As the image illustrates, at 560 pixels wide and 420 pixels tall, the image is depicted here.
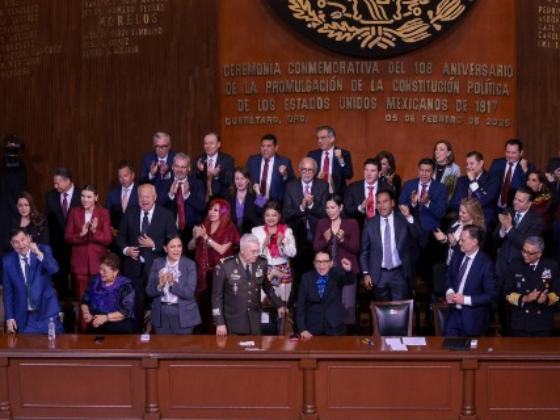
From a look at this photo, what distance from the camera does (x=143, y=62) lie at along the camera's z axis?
15.3 meters

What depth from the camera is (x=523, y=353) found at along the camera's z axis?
11.3 metres

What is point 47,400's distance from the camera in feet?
37.9

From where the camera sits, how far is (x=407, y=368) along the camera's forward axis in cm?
1140

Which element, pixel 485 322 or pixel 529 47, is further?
pixel 529 47

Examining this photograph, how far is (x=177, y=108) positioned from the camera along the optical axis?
1542 centimetres

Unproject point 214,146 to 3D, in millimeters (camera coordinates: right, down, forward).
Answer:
(-559, -542, 13440)

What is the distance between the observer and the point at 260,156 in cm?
1358

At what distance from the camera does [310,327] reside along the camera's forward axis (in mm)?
12079

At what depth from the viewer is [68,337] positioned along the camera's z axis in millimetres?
11711

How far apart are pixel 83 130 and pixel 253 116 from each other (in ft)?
5.56

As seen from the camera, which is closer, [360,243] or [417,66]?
[360,243]

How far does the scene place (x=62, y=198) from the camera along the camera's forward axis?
1341 cm

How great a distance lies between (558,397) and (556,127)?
4.33m

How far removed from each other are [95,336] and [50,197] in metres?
2.16

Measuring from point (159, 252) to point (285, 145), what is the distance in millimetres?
3218

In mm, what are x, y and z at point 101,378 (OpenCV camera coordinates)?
(-1307, 1235, 11523)

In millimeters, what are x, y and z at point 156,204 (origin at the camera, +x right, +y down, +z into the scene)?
(-1013, -48, 12951)

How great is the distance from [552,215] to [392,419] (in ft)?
9.65

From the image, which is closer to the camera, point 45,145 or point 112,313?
point 112,313

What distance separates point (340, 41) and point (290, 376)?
4.86m
